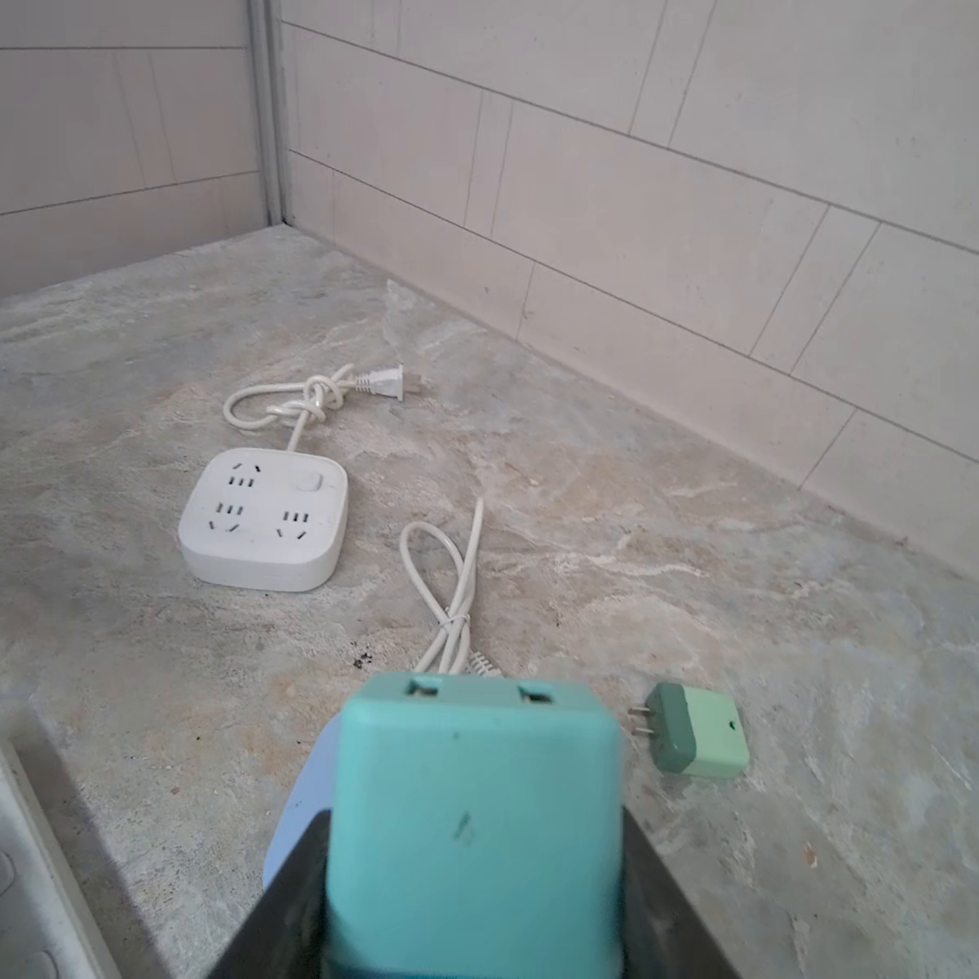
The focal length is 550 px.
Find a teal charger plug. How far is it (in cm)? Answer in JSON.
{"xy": [476, 804], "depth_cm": 7.3}
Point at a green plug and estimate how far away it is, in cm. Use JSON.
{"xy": [693, 719], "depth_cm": 30.4}
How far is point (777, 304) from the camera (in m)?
0.48
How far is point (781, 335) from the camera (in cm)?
48.5
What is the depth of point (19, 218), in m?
0.58
